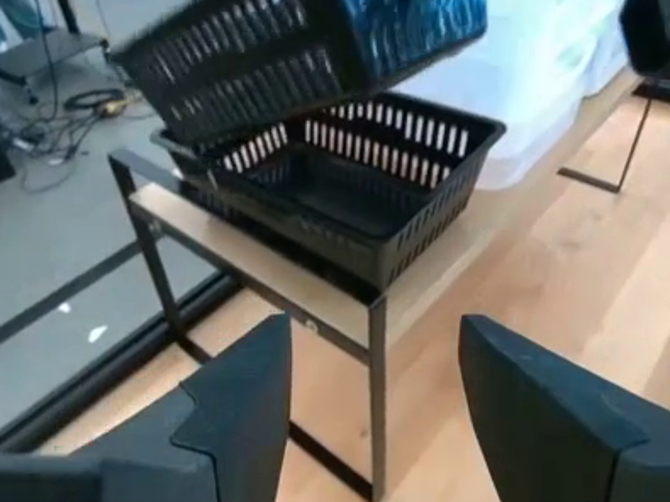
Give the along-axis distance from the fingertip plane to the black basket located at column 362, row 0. 8.7 cm
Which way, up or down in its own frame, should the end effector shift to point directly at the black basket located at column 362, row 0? up
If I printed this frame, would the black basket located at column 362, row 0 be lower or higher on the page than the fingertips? higher
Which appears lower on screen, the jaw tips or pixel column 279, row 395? pixel column 279, row 395
